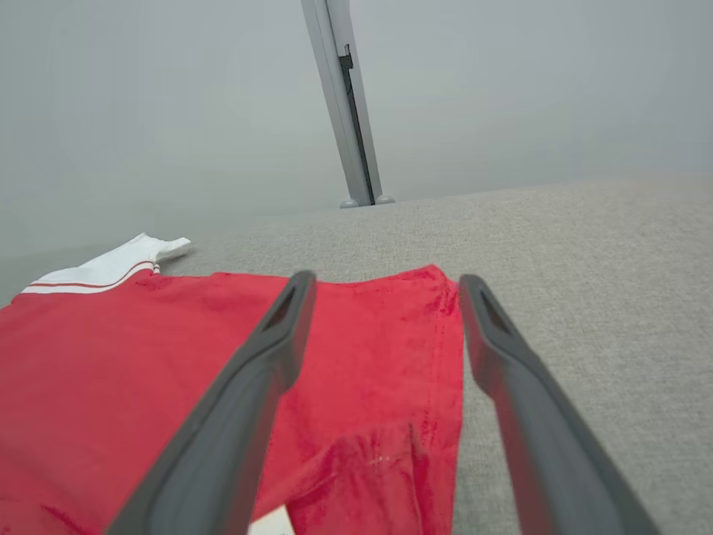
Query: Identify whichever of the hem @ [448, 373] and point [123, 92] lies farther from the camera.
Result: Point [123, 92].
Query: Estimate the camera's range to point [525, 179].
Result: ~0.620 metres.
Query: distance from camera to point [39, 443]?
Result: ~0.215 metres.
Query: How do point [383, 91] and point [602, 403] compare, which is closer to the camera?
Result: Point [602, 403].
